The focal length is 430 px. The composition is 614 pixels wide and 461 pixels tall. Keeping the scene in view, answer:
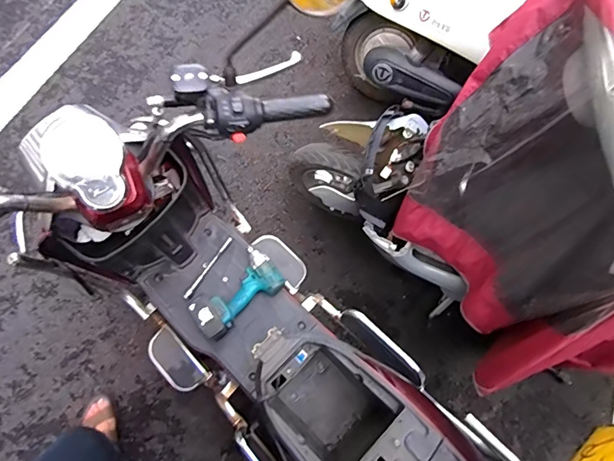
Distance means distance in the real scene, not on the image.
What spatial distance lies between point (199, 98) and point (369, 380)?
0.60m

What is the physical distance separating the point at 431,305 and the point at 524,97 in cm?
81.0

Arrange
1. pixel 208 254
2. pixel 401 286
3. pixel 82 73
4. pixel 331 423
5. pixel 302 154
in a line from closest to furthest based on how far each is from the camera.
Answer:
1. pixel 331 423
2. pixel 208 254
3. pixel 302 154
4. pixel 401 286
5. pixel 82 73

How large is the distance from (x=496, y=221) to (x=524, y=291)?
0.17 meters

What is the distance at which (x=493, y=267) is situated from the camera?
99.8cm

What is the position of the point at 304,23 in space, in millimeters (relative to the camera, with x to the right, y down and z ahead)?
(-12, -908, 1899)

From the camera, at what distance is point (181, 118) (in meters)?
0.60

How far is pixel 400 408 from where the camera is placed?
2.655 feet

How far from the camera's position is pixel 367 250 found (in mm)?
1545

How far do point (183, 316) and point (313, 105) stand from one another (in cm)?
72.4

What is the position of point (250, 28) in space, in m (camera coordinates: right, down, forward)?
(-0.251, -0.894, 1.913)

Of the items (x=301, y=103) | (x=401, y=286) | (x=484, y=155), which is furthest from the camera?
(x=401, y=286)

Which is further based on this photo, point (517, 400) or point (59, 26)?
point (59, 26)

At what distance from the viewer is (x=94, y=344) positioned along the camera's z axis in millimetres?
1348

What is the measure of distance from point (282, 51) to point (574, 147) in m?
1.44

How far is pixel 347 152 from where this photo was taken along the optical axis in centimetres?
129.0

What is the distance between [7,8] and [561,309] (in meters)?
2.24

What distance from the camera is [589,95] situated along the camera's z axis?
0.66m

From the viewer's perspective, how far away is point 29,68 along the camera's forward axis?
1702mm

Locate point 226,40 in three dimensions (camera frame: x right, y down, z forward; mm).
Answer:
(-351, -828, 1874)

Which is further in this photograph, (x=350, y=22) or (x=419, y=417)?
(x=350, y=22)

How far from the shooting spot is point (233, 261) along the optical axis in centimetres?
118.3
